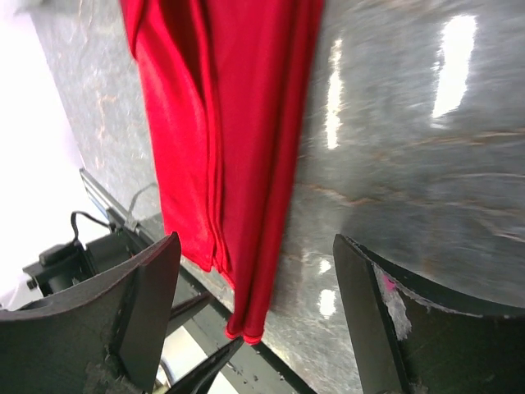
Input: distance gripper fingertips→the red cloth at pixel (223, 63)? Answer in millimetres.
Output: 97
